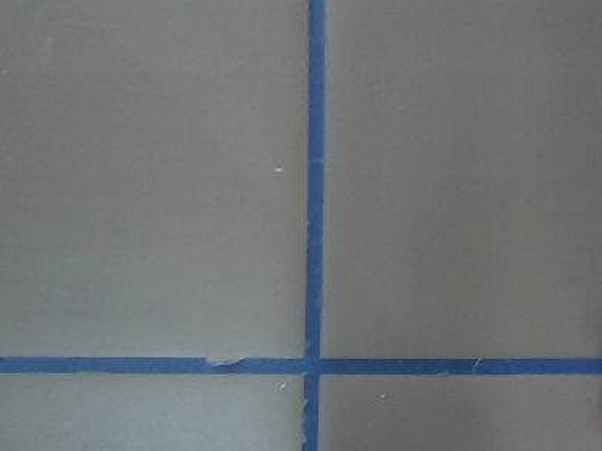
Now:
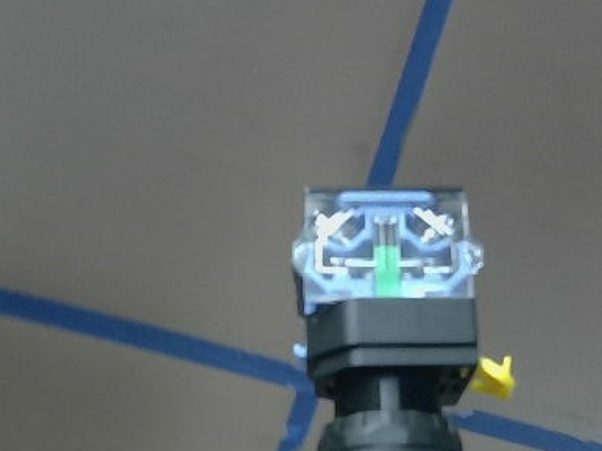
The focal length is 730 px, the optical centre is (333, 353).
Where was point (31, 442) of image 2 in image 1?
[546, 448]
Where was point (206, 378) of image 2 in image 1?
out of view
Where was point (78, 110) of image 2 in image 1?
[530, 247]
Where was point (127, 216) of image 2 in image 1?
[570, 298]
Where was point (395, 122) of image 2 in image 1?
out of view
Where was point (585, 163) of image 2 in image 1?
out of view
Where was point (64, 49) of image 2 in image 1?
[516, 217]
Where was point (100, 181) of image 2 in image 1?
[551, 283]
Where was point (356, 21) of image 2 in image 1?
out of view
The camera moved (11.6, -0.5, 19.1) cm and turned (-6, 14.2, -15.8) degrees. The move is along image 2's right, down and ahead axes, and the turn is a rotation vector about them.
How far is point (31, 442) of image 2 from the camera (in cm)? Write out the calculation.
In image 1: (546, 448)
Lens distortion: small
With the camera's turn undone = (546, 448) rotated by (6, -14.2, 15.8) degrees = (338, 397)
Parallax in x = 338 - 31 = 307 px
Pixels from centre = 338 - 333 = 5 px
Depth = (focal length × move right - pixels from centre × move ahead) / parallax = (730 × 11.6 - 5 × 19.1) / 307 = (8468 - 95.5) / 307 = 8372.5 / 307 = 27.3 cm
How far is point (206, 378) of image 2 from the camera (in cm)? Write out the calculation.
In image 1: out of view, so can't triangulate
Depth by eye ≈ 28.0 cm
